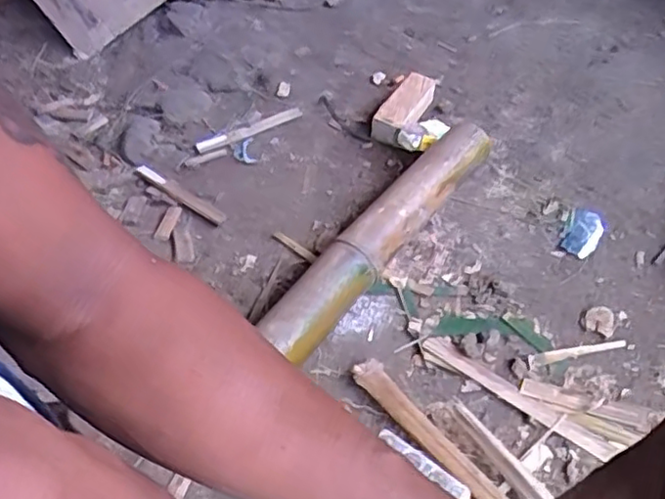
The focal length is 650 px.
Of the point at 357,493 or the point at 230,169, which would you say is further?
the point at 230,169

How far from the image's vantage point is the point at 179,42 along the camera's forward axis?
1.208m

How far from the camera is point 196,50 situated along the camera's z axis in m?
1.171

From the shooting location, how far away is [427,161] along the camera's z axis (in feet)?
2.766

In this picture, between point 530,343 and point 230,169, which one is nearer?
point 530,343

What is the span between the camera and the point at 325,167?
978 mm

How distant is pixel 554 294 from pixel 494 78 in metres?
0.452

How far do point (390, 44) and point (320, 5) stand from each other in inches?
8.55

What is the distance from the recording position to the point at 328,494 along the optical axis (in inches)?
11.07

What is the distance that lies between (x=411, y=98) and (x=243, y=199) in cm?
31.8

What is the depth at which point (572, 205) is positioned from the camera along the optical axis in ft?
2.927

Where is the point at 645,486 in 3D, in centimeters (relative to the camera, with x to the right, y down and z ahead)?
(12.2, 9.2, 25.1)

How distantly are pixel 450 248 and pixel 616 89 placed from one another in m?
0.472

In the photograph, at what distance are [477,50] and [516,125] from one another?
7.62 inches

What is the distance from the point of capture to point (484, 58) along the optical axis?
1.103 m

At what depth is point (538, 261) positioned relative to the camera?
0.824m

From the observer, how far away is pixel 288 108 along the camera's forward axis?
3.525ft

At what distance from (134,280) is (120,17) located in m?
1.094

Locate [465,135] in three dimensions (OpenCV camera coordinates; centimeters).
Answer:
(18.1, -15.5, 88.2)

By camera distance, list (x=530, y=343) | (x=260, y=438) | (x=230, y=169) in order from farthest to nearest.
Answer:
(x=230, y=169)
(x=530, y=343)
(x=260, y=438)

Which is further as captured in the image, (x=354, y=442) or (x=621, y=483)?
(x=354, y=442)

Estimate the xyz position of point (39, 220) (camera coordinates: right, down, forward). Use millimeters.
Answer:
(-118, -12, 261)

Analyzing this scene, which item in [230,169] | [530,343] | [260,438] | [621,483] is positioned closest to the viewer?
[621,483]
